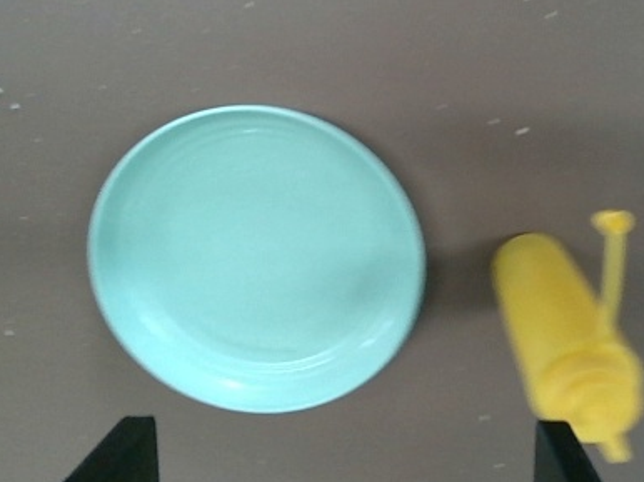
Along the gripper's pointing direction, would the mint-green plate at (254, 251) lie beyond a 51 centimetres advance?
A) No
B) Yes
A
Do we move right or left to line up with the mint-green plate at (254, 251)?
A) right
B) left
B
